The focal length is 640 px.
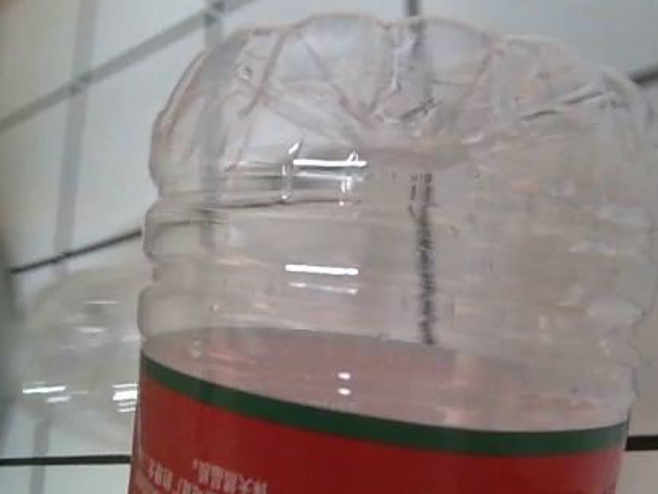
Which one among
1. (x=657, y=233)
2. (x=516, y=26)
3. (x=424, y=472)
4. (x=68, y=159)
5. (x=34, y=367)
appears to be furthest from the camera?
(x=68, y=159)

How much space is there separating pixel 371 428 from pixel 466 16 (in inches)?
7.82

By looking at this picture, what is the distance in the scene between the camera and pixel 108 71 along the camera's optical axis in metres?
0.342

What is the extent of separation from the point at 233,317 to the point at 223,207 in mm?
15

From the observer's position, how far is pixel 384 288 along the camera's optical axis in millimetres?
66

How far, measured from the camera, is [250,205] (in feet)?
0.239

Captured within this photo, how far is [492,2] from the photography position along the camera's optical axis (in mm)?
219

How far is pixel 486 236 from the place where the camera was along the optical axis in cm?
6.9

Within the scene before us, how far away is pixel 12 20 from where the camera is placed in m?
0.424

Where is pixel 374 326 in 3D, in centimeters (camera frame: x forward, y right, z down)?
(6.3, 0.5, 0.8)

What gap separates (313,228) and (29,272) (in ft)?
1.004

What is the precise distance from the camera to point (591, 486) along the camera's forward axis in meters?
0.061

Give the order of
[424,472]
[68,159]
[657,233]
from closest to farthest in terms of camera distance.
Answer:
[424,472] < [657,233] < [68,159]

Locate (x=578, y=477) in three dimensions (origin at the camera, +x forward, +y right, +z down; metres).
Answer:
(0.059, 0.024, 0.022)

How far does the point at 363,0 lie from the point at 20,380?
0.239m

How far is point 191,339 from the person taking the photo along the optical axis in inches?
2.56

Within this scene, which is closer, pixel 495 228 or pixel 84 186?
pixel 495 228

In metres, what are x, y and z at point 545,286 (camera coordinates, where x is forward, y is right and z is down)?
(0.069, 0.024, 0.004)

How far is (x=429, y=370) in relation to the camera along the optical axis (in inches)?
2.35

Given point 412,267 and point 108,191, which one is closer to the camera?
point 412,267

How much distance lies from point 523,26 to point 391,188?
0.530ft

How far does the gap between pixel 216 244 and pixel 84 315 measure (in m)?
0.250

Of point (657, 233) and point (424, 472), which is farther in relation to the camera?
point (657, 233)
